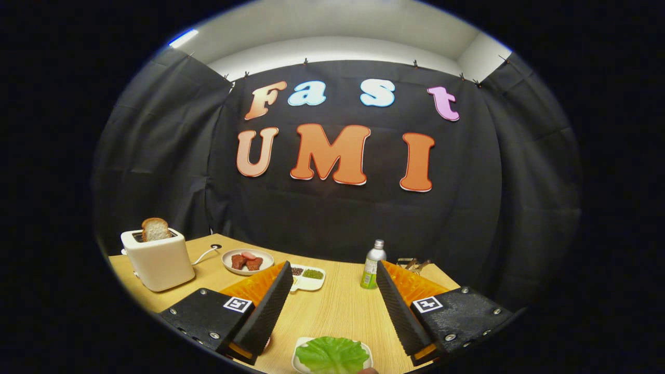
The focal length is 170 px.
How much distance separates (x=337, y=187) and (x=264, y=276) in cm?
71.6

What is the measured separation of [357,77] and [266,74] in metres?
0.805

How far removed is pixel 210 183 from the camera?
38.38 inches

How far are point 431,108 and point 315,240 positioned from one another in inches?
41.59

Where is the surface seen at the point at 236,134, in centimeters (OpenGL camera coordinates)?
(-71.2, 47.9, -97.8)

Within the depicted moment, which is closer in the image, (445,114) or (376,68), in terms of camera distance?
(445,114)

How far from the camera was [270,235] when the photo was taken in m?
0.876

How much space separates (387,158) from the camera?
78.0 centimetres

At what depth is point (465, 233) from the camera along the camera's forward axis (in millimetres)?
690

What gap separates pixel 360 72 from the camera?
0.845 metres

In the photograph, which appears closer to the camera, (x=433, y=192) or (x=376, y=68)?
(x=433, y=192)

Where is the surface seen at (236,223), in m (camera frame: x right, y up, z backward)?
(-0.664, -0.220, -0.958)

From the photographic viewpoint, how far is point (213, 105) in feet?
3.099

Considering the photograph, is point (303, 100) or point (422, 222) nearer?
point (422, 222)

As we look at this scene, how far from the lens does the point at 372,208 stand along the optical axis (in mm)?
779

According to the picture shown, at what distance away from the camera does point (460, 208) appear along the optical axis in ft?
2.317

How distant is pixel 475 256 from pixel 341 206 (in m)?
0.847

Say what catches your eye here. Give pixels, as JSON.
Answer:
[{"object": "leafy greens", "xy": [332, 354]}, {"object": "small white tray", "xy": [296, 363]}, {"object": "cream toaster", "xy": [158, 259]}, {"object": "green bottle", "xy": [372, 266]}]
